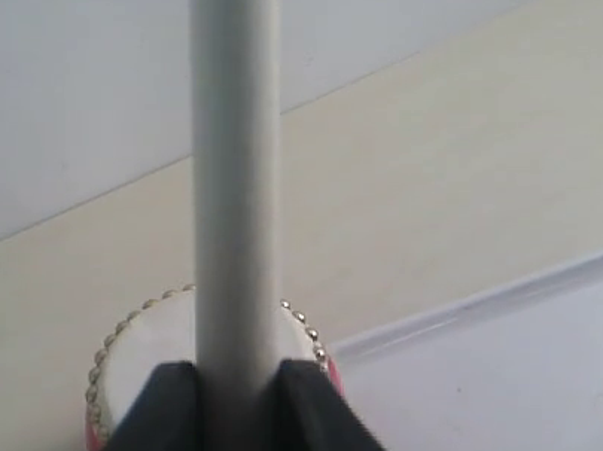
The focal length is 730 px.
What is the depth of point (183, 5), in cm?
58.2
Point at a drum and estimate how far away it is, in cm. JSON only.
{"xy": [146, 353], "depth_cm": 37.0}
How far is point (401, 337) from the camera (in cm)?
49.2
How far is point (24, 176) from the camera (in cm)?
59.6
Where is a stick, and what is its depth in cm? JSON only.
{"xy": [233, 164], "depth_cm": 10.4}
